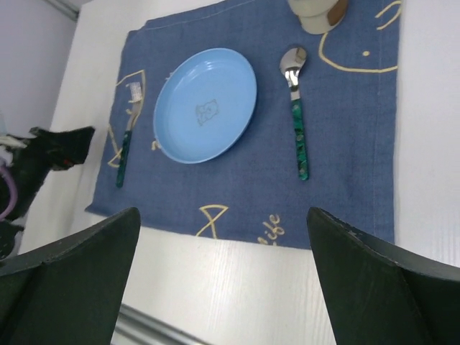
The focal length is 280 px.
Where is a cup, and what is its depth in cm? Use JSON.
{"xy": [320, 16], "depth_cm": 36.6}
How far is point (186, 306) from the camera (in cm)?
42.4
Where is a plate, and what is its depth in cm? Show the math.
Location: (205, 104)
Opposite edges: (177, 161), (233, 50)
Apparent size = sqrt((233 - 177)**2 + (161 - 50)**2) = 124 px
Real size ~ 19.7 cm
Distance = focal length * real size / apparent size = 280 * 19.7 / 124 = 44.5 cm
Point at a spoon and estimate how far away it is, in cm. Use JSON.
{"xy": [292, 60], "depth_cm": 40.6}
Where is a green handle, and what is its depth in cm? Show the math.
Location: (296, 104)
Opposite edges: (295, 100), (304, 180)
Apparent size = sqrt((304 - 295)**2 + (180 - 100)**2) = 81 px
Real size ~ 11.4 cm
Distance = focal length * real size / apparent size = 280 * 11.4 / 81 = 39.4 cm
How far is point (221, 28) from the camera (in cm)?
49.8
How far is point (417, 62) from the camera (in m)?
0.331
